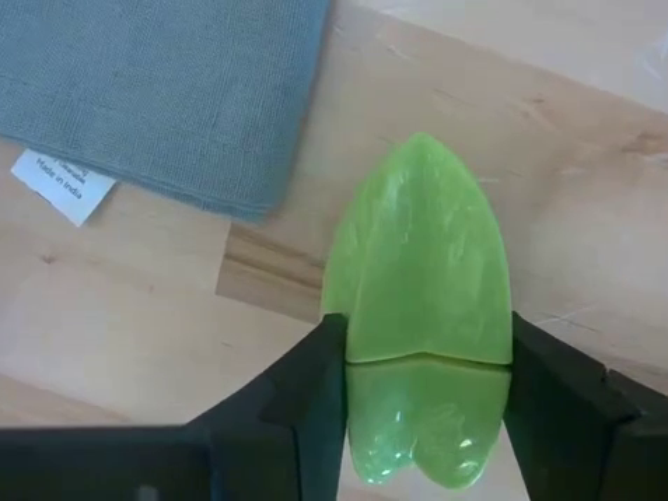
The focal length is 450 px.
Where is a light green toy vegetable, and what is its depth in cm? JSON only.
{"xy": [418, 272], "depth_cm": 9.4}
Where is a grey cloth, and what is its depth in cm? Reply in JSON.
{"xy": [149, 87], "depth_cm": 10.4}
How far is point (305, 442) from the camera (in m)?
0.068
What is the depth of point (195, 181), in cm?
10.8
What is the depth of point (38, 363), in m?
0.144
